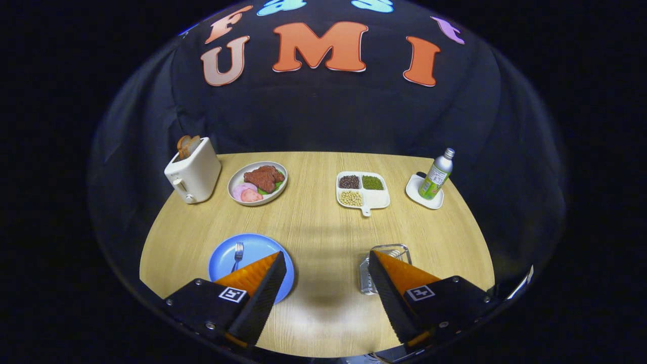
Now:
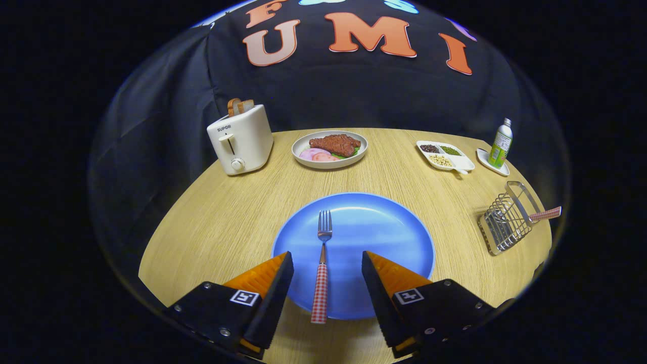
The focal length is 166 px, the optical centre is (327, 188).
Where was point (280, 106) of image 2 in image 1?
[232, 126]
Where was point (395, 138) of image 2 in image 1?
[323, 167]
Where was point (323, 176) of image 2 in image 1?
[246, 211]
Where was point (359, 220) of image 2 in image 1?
[258, 252]
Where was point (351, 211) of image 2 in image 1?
[255, 245]
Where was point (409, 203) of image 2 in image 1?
[299, 241]
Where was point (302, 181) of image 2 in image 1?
[232, 215]
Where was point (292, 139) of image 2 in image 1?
[234, 168]
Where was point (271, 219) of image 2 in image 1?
[211, 244]
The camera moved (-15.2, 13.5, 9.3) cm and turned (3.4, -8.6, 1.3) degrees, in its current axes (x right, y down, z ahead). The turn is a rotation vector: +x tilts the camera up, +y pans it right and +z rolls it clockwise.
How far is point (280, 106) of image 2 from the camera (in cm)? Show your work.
Same point in image 1: (232, 126)
Lens distortion: too large to triangulate
Depth by eye ≈ 66.0 cm
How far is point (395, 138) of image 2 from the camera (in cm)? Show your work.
Same point in image 1: (323, 167)
Lens distortion: too large to triangulate
Depth by eye ≈ 50.0 cm
